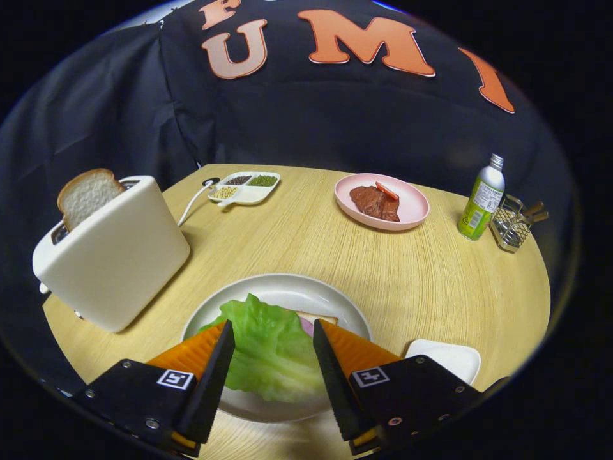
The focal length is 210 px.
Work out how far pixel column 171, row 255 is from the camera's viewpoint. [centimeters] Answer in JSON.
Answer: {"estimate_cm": 25.6}
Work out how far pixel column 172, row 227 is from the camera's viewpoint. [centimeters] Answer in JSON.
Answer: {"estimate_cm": 25.3}
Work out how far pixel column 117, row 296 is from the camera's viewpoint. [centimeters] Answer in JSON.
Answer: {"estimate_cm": 16.5}
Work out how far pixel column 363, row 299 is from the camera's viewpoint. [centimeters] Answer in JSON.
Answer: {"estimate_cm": 25.1}
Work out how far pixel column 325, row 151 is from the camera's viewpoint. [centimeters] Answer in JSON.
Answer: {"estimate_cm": 64.0}
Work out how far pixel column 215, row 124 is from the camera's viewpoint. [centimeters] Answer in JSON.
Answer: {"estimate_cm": 73.1}
